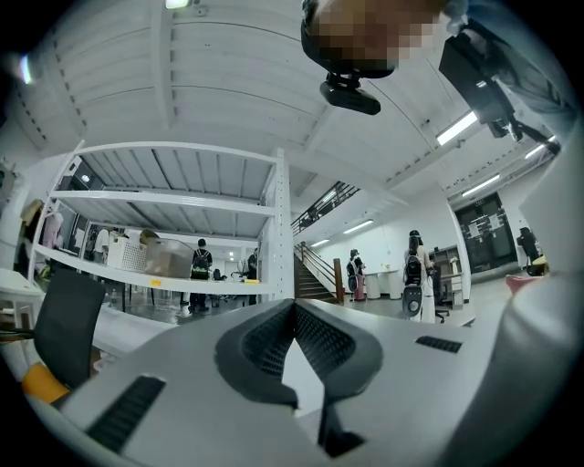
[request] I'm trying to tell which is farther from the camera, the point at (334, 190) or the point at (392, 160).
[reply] point at (334, 190)
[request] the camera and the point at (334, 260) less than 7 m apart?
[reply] yep
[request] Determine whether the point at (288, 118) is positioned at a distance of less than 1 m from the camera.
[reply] nope
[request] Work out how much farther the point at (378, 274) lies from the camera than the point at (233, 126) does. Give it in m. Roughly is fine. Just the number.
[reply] 2.0
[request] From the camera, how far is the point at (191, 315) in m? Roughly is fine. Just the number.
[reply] 2.0
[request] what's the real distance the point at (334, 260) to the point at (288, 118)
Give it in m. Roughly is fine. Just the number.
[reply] 3.5
